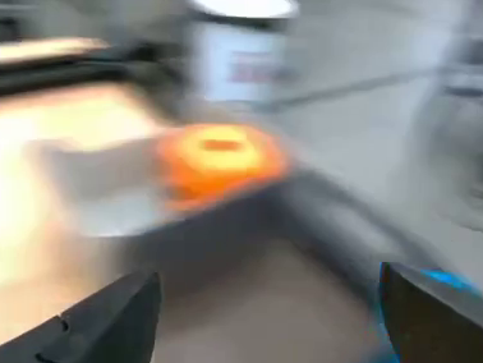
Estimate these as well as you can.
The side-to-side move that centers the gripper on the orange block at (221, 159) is 0.016 m left.
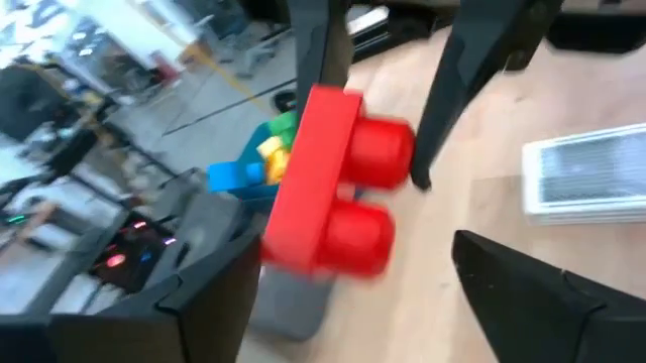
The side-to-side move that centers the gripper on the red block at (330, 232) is 0.008 m left.
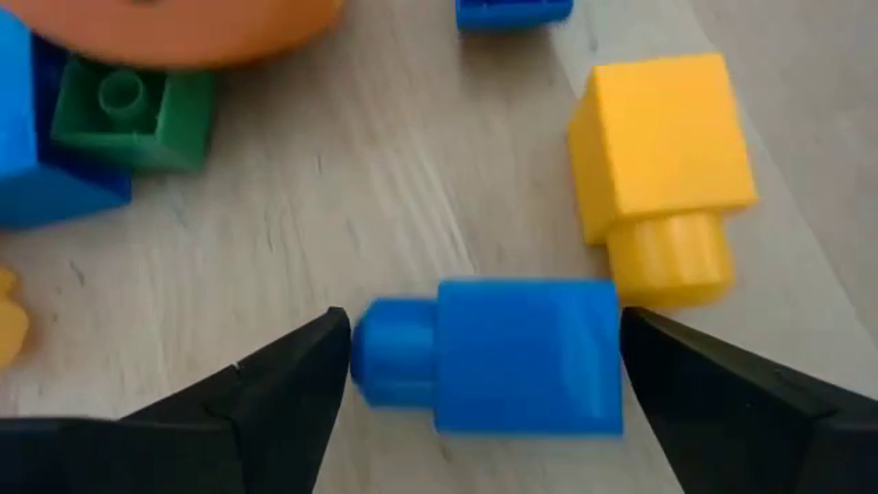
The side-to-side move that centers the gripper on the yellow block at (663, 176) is 0.039 m right.
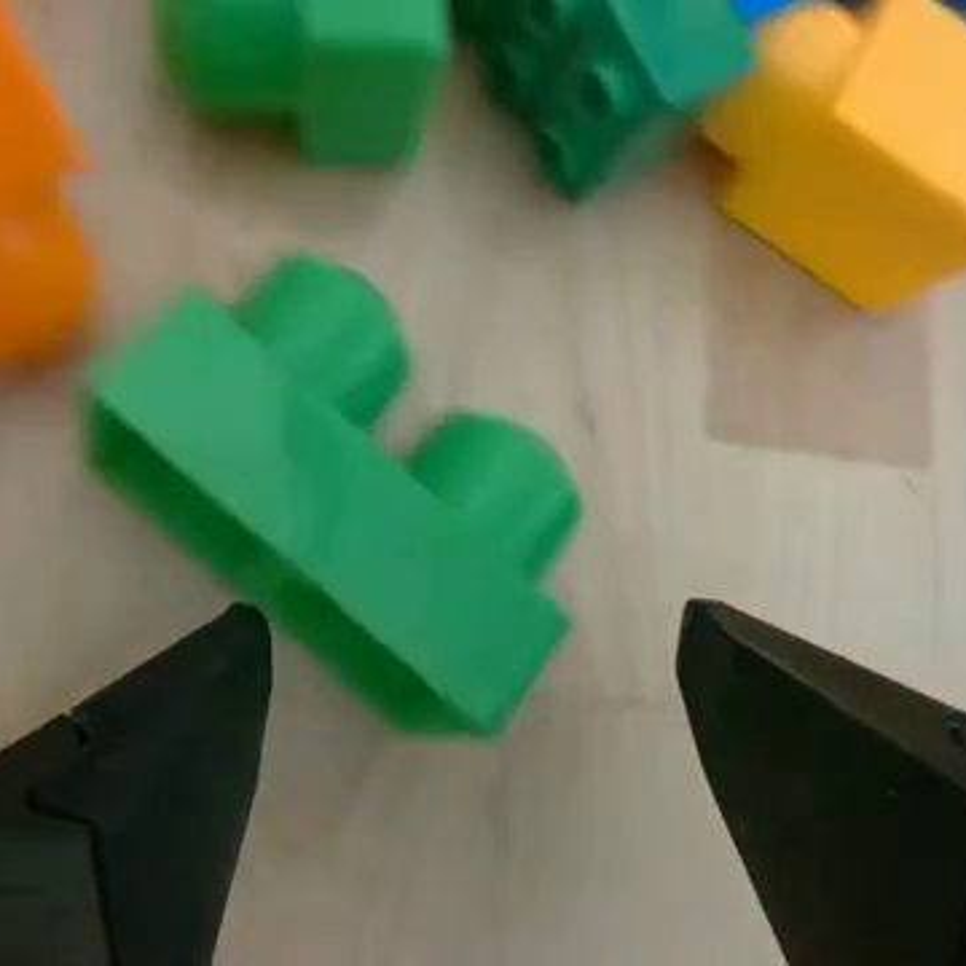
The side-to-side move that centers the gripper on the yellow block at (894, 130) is 0.068 m right.
